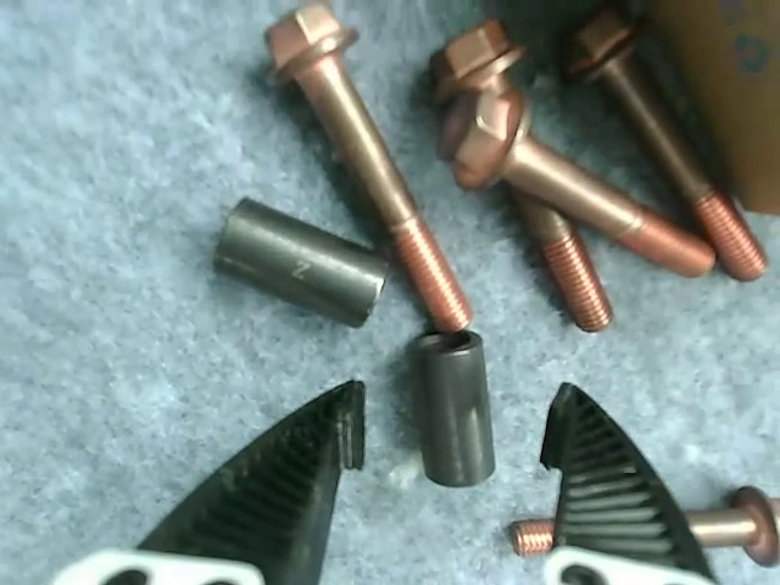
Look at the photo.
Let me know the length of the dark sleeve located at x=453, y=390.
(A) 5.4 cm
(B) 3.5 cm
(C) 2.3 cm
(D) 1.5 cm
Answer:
B
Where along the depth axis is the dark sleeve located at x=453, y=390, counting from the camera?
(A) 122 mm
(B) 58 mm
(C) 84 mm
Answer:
A
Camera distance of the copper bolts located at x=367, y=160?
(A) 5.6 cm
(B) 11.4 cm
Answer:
B
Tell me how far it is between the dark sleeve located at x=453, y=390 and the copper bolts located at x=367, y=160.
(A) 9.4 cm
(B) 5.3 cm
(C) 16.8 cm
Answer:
B
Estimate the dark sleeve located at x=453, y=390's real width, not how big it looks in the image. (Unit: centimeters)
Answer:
1.7 cm
